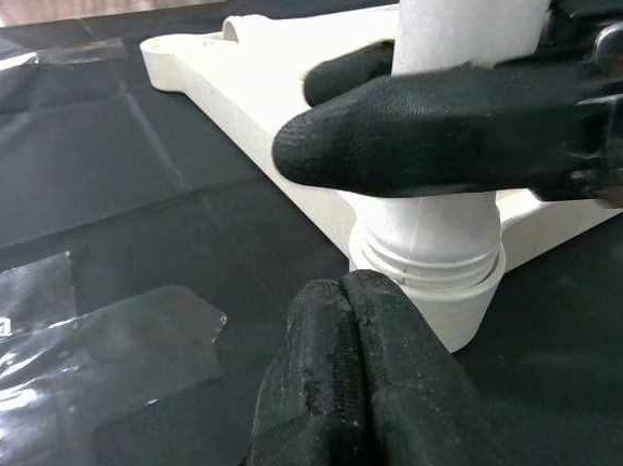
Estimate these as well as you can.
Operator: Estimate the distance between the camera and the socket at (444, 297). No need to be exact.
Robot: 14 cm.
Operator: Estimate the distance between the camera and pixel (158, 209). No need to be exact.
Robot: 25 cm.
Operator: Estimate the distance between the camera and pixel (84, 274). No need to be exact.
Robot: 21 cm.
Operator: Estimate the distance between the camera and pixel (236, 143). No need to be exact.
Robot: 29 cm.
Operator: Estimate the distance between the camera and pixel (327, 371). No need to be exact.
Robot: 6 cm.
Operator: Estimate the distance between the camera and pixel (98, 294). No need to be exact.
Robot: 20 cm.
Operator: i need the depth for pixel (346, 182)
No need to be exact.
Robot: 9 cm.
